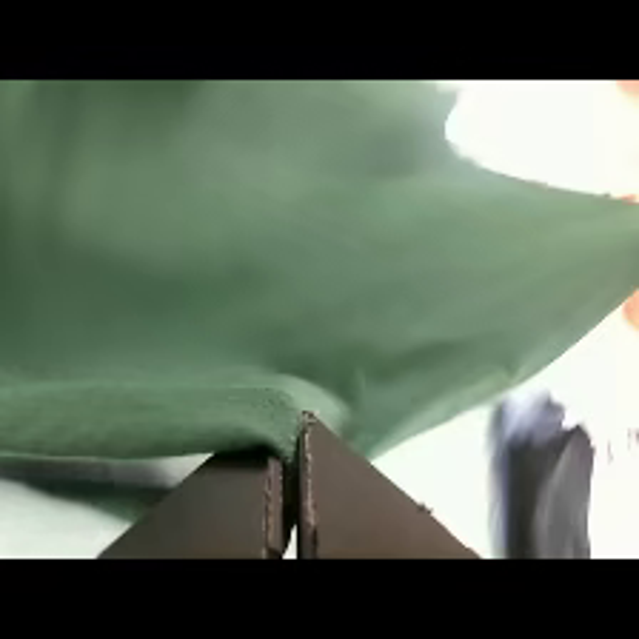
(1) Need depth of the surface at x=435, y=435 from the camera.
1: 120.6 cm
2: 64.0 cm
Solution: 2
(2) Need the closer of the surface at x=489, y=474 and the surface at x=600, y=420 to the camera.
1: the surface at x=489, y=474
2: the surface at x=600, y=420
Solution: 1
(3) What distance separates the surface at x=55, y=506 from the camera?
1: 19.9 cm
2: 59.3 cm
3: 34.3 cm
4: 102.4 cm
Solution: 3
(4) Tell me the distance between the camera and the surface at x=477, y=104.
1: 133.0 cm
2: 71.6 cm
Solution: 2
(5) From the camera's point of view, is the surface at x=606, y=426 or the surface at x=580, y=460 farther away?
1: the surface at x=580, y=460
2: the surface at x=606, y=426
Solution: 2
(6) How far are the surface at x=580, y=460 and the surface at x=489, y=474 from each other?
1: 5.2 cm
2: 10.2 cm
3: 20.1 cm
Solution: 3
(7) What's the 3D distance the surface at x=435, y=435 to the surface at x=477, y=104?
1: 18.6 cm
2: 5.3 cm
3: 34.9 cm
4: 9.9 cm
Solution: 3
